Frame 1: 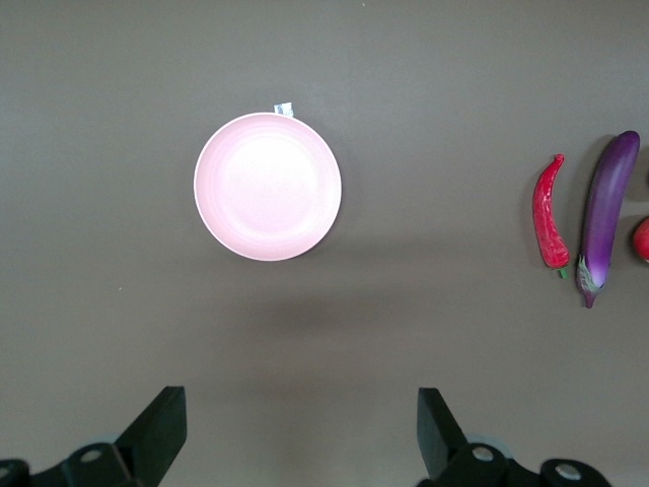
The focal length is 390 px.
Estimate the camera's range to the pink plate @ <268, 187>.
540 mm.
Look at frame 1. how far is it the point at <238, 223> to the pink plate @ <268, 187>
65 mm.
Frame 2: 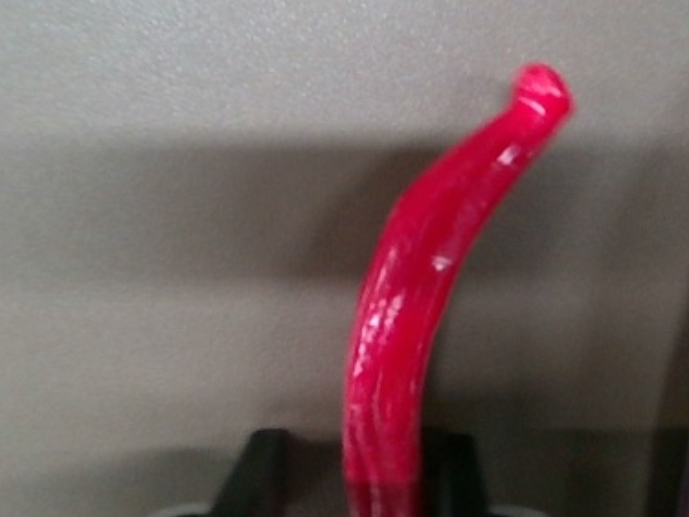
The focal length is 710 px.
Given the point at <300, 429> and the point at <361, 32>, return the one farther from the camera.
The point at <300, 429>.
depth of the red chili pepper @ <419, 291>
135 mm.
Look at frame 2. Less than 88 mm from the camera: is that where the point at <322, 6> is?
No.
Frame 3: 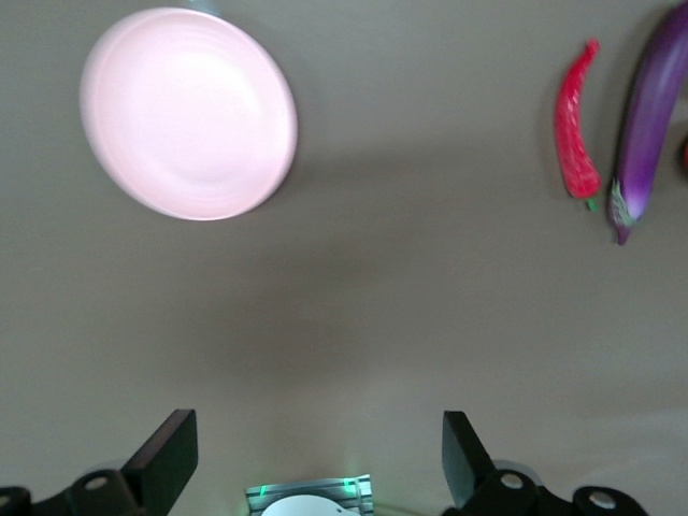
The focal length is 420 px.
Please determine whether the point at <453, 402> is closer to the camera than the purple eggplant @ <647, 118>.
No.
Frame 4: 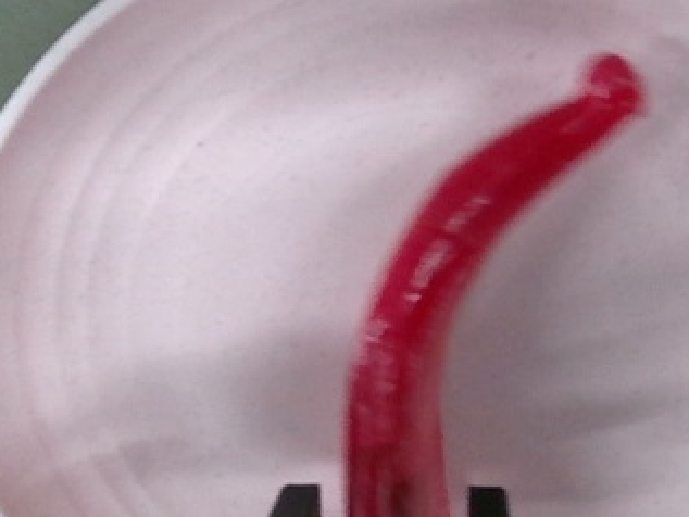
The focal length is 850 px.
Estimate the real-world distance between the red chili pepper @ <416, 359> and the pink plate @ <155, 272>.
57 mm.
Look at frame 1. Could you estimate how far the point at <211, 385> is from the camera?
615 mm.
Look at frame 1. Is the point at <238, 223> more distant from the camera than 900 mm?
No.
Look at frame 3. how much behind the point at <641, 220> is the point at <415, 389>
90 mm.
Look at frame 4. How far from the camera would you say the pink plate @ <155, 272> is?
180 mm.
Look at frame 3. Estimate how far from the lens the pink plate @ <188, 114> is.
418 mm.
